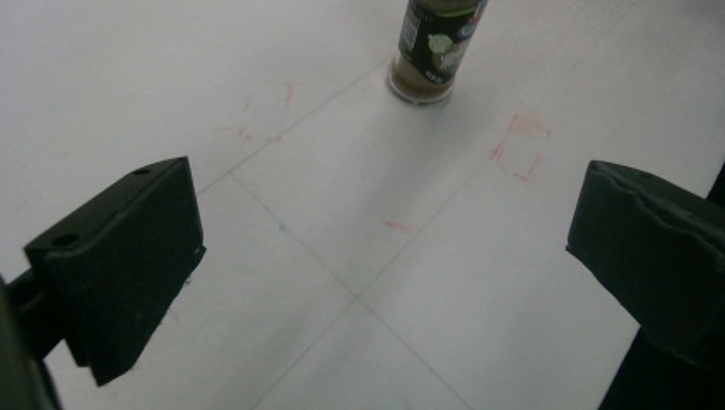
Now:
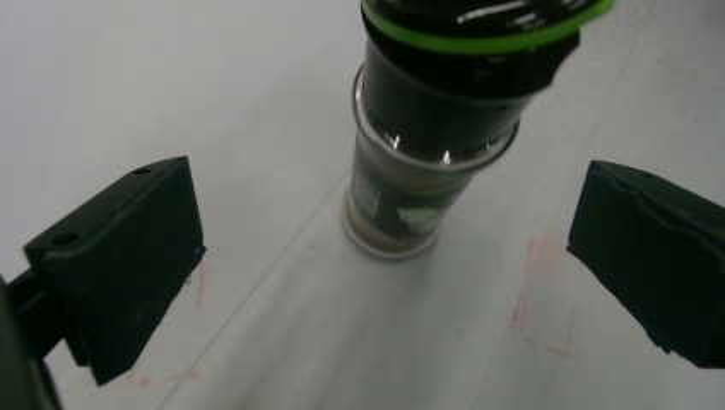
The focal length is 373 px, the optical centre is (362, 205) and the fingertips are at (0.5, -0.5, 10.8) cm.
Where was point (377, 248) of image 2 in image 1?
[408, 94]
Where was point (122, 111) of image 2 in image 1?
out of view
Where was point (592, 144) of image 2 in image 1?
[574, 69]
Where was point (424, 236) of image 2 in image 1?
[441, 82]
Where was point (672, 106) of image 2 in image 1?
[643, 58]
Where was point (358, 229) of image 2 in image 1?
[398, 76]
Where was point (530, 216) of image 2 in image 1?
[518, 101]
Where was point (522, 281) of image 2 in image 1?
[504, 135]
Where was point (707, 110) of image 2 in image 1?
[668, 63]
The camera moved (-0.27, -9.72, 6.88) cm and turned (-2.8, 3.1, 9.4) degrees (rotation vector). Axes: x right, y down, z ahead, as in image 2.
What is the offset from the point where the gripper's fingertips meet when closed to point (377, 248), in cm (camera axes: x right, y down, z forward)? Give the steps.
Match in image 1: (408, 94)
Lens distortion: small
Without the rotation = (408, 94) rotated by (2.8, -3.1, -9.4) degrees = (368, 70)
Shift in y = 70 - 248 = -178 px
Pixels from centre = 70 - 205 = -135 px
Depth = (focal length * move down - pixels from centre * move ahead) / shift = (373 * (-9.72) - (-135) * 6.88) / (-178) = (-3625.56 - (-928.8)) / (-178) = -2696.76 / (-178) = 15.2 cm
Right of the camera = (x - centre x) * depth / focal length = (377 - 362) * 15.2 / 373 = 0.6 cm
Down from the camera = (y - centre y) * depth / focal length = (248 - 205) * 15.2 / 373 = 1.8 cm
From the fingertips = (right, down, depth) - fingertips = (0.6, 1.8, 15.2) - (0.5, -0.5, 10.8) = (0.1, 2.3, 4.4) cm
Is that point where the fingertips would close? no
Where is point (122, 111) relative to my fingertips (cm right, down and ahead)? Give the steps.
Match in image 1: out of view, so can't triangulate
Depth: about 17.4 cm
Right of the camera: about -11.4 cm
Down from the camera: about -4.4 cm
From the fingertips = (right, down, depth) - fingertips = (-11.4, -4.4, 17.4) - (0.5, -0.5, 10.8) = (-11.9, -3.9, 6.6) cm
Is that point where the fingertips would close? no
